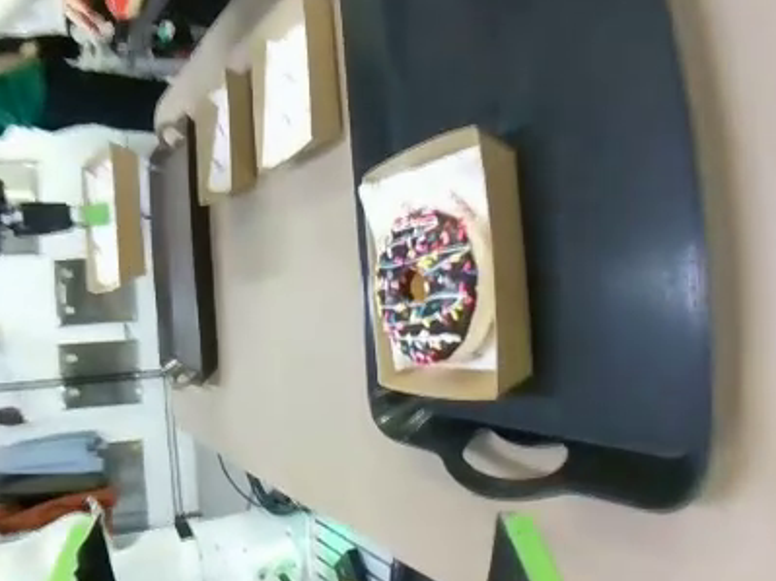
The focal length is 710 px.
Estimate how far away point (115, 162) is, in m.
0.701
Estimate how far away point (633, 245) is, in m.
0.301
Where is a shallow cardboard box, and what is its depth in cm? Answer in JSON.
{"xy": [308, 10], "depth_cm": 57.1}
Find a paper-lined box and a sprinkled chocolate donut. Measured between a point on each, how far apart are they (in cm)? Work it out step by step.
Paper-lined box: pixel (298, 119), depth ~ 61.9 cm
Sprinkled chocolate donut: pixel (428, 265), depth ~ 39.6 cm
Gap across the image ~ 17.3 cm
Depth gap = 61.9 - 39.6 = 22.3 cm
Total distance = sqrt(gap across the image**2 + depth gap**2) = sqrt(17.3**2 + 22.3**2) = 28.2 cm
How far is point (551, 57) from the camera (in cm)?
33.6
